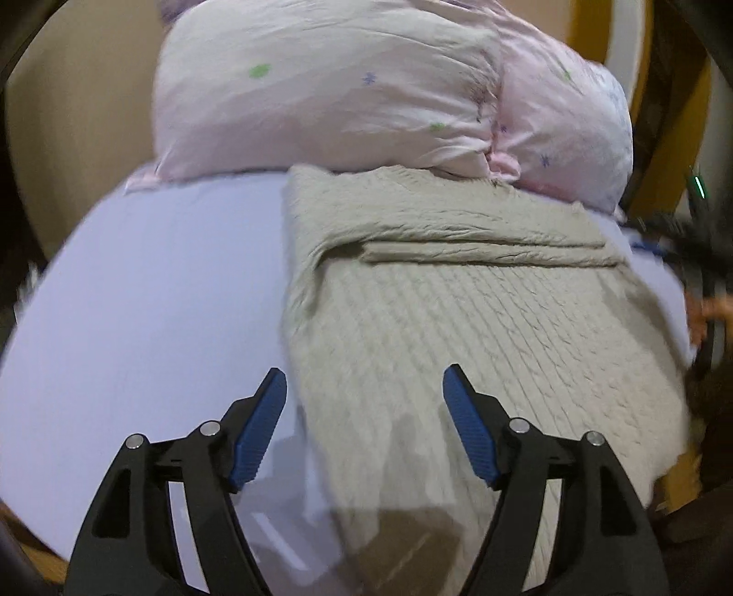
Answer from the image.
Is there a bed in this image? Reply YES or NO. YES
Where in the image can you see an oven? I can't answer that: there isn't an oven in the photo.
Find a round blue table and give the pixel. I don't see a round blue table.
